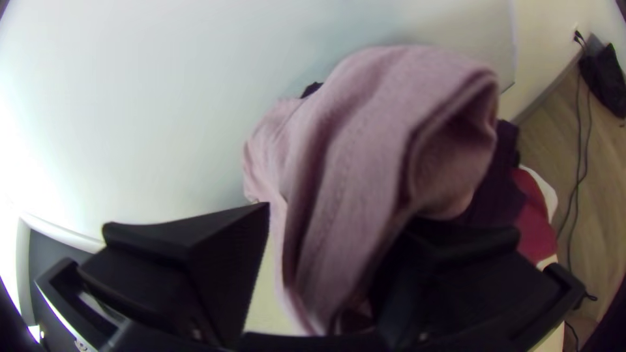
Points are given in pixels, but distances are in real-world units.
- Work out how far the point at (268, 272) is from the point at (157, 107).
- Approx. 40.4 cm.
- how about the point at (157, 107), is it farther than 15 cm from the camera
(yes/no)
- Yes.
- Measure the straight-line distance from the point at (213, 58) to the point at (220, 190).
- Approx. 40.0 cm.
- Is the point at (163, 47) more than 40 cm from where the picture was taken? (yes/no)
- No.
- quick check: the point at (213, 58) or the point at (220, 190) closer to cam?
- The point at (213, 58).
- Give the depth of the point at (270, 49) relative to the camera.
- Approx. 30.8 cm.
